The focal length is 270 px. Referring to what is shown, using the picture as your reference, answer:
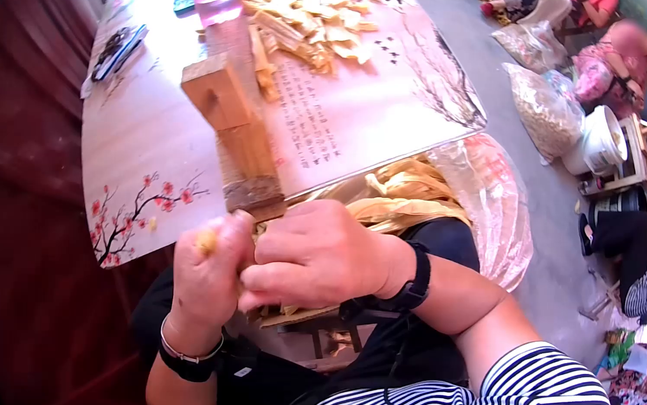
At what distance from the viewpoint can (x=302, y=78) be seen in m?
0.314

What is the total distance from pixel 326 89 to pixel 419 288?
256mm

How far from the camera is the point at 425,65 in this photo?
342 mm

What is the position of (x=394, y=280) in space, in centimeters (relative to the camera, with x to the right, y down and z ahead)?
(6.1, 6.9, 21.9)

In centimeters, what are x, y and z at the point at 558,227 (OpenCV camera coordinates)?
(110.8, 12.9, 88.9)

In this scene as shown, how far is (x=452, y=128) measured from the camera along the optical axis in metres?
0.330

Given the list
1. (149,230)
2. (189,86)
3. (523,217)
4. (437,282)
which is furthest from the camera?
(523,217)

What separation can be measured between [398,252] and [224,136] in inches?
8.52

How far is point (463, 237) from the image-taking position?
339mm

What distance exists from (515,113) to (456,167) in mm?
944

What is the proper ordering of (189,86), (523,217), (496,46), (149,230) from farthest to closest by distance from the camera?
1. (496,46)
2. (523,217)
3. (149,230)
4. (189,86)

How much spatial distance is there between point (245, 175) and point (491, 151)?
45.4 centimetres

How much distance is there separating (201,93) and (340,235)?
0.162m

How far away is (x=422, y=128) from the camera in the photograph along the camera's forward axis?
12.66 inches

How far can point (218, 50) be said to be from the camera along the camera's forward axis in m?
0.282

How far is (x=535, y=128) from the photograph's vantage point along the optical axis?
2.950 feet

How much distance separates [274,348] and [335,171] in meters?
0.680

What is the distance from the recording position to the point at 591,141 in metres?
0.752

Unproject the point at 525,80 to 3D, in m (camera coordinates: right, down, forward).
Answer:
(0.966, -0.598, 0.914)

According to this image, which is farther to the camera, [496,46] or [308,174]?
[496,46]

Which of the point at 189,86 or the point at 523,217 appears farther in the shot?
the point at 523,217

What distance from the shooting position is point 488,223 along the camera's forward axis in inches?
15.18

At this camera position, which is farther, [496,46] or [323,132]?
[496,46]
